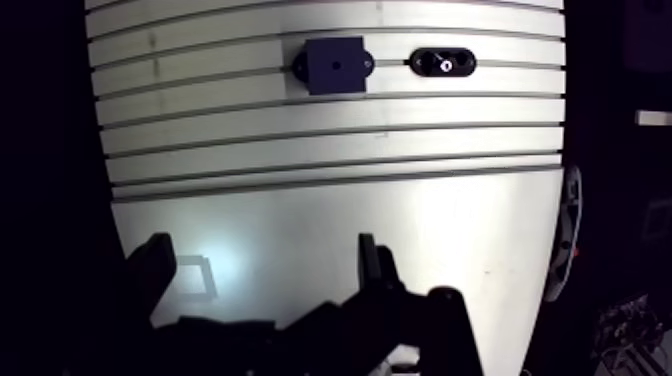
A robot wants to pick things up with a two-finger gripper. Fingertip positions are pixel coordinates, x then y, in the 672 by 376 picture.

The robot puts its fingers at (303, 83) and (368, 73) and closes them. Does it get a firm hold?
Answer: Yes

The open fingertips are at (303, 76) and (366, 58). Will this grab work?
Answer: Yes

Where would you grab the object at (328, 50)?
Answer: [[302, 69], [368, 64]]

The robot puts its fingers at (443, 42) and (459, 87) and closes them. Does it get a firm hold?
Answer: Yes

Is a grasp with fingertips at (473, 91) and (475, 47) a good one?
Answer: No

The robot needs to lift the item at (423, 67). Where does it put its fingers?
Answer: [[439, 82], [453, 44]]

